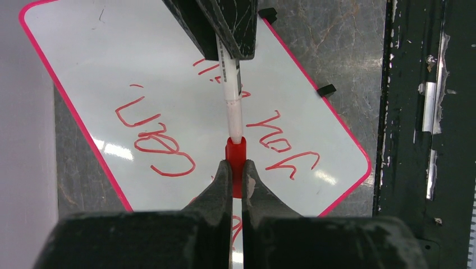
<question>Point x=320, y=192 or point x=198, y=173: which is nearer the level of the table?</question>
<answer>point x=320, y=192</answer>
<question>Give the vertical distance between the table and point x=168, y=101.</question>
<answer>around 15.2 cm</answer>
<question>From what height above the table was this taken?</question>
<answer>around 40.9 cm</answer>
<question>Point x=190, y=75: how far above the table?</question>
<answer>around 12.4 cm</answer>
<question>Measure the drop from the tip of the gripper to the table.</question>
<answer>around 27.0 cm</answer>
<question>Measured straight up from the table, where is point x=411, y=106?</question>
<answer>around 0.0 cm</answer>
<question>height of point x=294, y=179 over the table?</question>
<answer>around 9.9 cm</answer>
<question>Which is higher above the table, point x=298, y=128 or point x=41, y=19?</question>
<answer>point x=41, y=19</answer>
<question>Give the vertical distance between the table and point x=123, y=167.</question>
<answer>around 20.3 cm</answer>
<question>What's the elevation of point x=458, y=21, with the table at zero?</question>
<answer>around 0.0 cm</answer>
